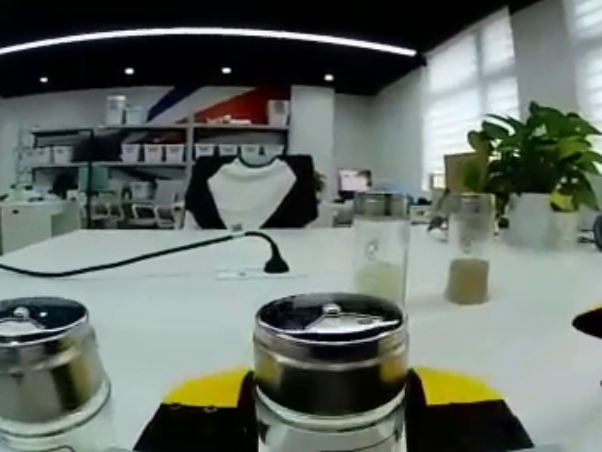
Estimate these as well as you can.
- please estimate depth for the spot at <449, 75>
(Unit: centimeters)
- Somewhere near 348.5 centimeters.
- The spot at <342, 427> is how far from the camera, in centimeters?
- It's about 7.9 centimeters away.
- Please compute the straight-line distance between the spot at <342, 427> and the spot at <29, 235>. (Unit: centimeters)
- They're about 351.0 centimeters apart.
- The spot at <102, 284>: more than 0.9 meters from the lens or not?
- no
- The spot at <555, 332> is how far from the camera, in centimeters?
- Its depth is about 25.4 centimeters.
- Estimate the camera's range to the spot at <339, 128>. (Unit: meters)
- Close to 5.274 meters.
